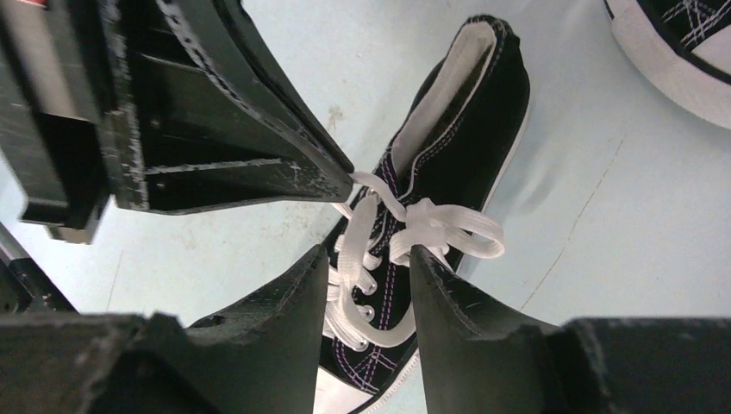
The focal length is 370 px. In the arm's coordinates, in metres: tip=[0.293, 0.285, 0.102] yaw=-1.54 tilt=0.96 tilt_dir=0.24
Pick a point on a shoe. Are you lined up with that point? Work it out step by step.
Shoe: at (422, 197)
Going straight down, the gripper lands at: (385, 247)
Error right in the picture ≈ 0.017 m
Error up in the picture ≈ 0.024 m
Picture right, in the arm's axes = (cos(yaw), sin(yaw)) = (cos(-1.54), sin(-1.54)) = (0.031, -1.000)
Picture up, in the arm's axes = (-sin(yaw), cos(yaw)) = (1.000, 0.031)
Move = error right × picture right + error up × picture up = 0.017 × (0.031, -1.000) + 0.024 × (1.000, 0.031) = (0.025, -0.016) m
New position = tip + move = (0.293, 0.285) + (0.025, -0.016) = (0.318, 0.269) m
Length of the move = √(0.025² + (-0.016)²) = 0.030 m
Lined up (within 0.02 m)? 0.030 ≥ 0.02, so no
